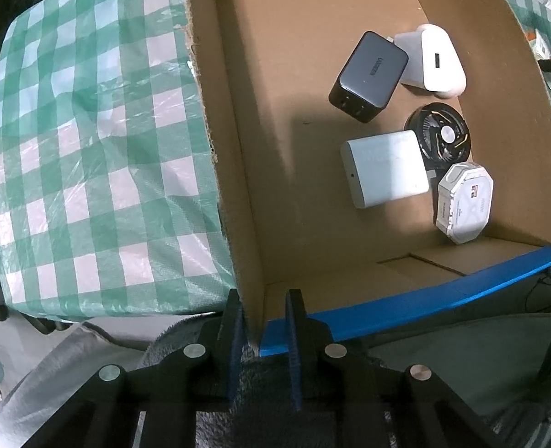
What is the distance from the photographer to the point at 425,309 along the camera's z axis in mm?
114

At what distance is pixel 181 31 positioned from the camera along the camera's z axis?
21.1 centimetres

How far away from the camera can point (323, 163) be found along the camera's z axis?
0.217m

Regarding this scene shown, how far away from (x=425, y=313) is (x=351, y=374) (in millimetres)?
66

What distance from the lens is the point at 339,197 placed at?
21.9 cm

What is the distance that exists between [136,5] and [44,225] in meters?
0.252

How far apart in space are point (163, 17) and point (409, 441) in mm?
337

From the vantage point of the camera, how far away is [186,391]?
2.34 inches

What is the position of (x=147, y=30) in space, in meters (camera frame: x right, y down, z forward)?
(-0.124, -0.193, 0.208)

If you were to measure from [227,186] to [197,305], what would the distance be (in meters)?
0.139

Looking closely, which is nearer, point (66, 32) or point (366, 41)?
point (366, 41)

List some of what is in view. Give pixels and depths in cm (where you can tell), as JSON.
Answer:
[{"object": "black fan", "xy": [439, 138], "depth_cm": 19.1}, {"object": "white adapter", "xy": [386, 175], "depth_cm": 18.9}, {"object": "white charger", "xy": [433, 56], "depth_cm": 16.9}, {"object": "cardboard box", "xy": [233, 171]}, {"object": "grey charger", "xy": [368, 77], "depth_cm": 17.7}, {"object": "grey fleece garment", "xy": [275, 442]}]

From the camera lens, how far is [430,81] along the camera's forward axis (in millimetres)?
175

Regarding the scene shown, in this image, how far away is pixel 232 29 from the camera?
0.680 ft

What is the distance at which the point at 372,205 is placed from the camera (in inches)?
7.56

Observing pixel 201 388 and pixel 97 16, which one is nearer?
pixel 201 388

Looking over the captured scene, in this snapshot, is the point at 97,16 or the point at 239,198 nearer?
the point at 239,198

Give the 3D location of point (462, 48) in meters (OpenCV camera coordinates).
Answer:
(0.173, -0.159, 0.176)
